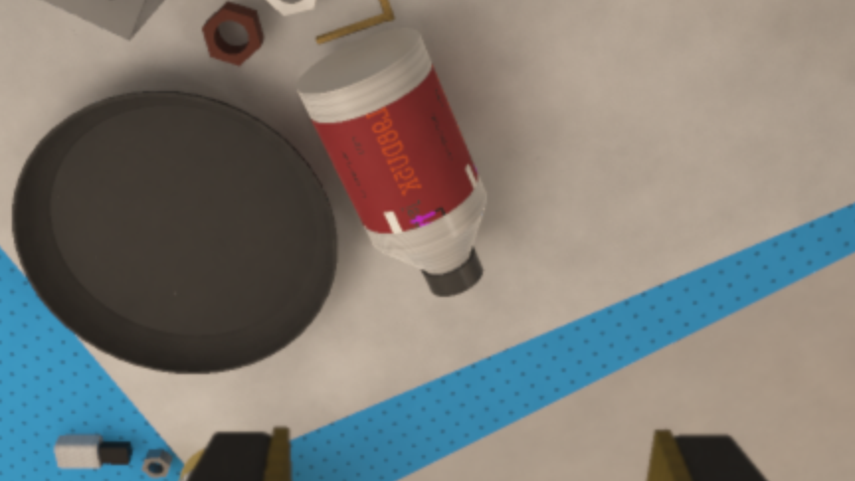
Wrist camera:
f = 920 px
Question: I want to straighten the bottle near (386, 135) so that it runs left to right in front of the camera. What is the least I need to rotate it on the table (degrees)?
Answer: 69

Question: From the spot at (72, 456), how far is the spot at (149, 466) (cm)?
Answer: 5

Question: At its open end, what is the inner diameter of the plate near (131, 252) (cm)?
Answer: 17

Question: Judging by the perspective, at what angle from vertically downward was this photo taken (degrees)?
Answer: 31

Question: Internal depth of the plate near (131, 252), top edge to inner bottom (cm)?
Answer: 2

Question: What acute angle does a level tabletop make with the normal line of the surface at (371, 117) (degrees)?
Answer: 89

